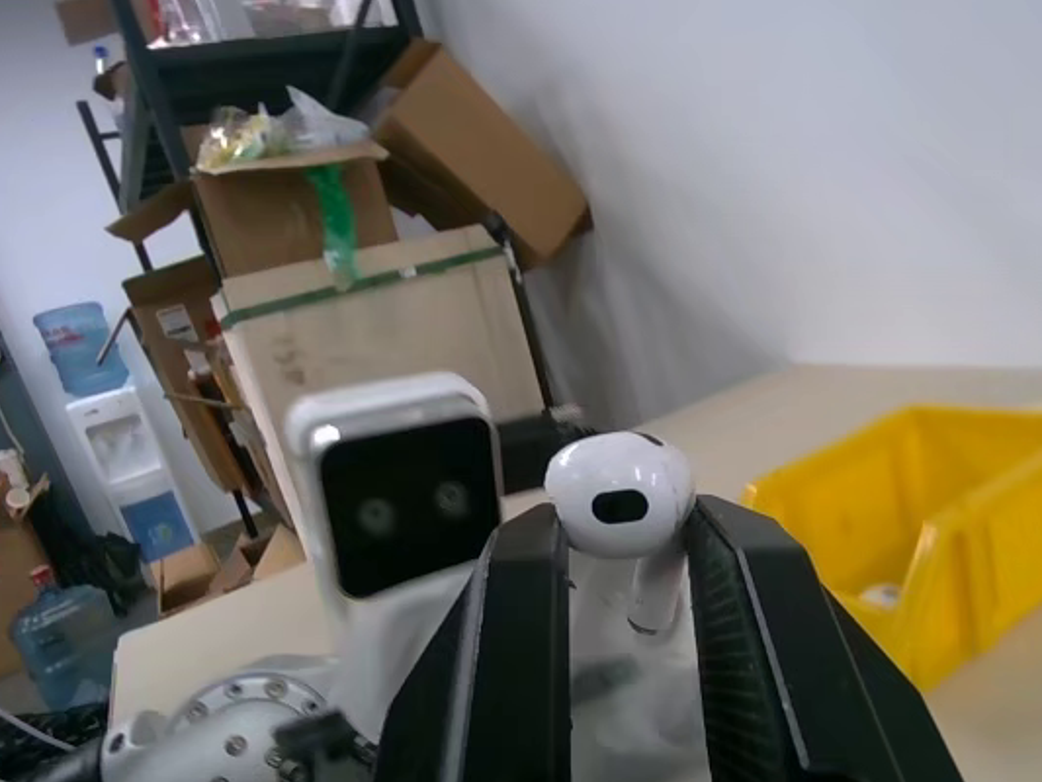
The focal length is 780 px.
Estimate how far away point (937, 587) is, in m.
0.306
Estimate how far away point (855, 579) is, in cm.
42.1
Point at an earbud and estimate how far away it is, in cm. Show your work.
Position in the image: (616, 497)
Edge pixels: (585, 552), (693, 502)
Apparent size = √((693 − 585)² + (552 − 502)²) = 119 px
Real size ≈ 1.5 cm
Distance from the camera = focal length × real size / apparent size = 780 × 1.5 / 119 = 9.8 cm
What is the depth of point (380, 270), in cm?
96.2
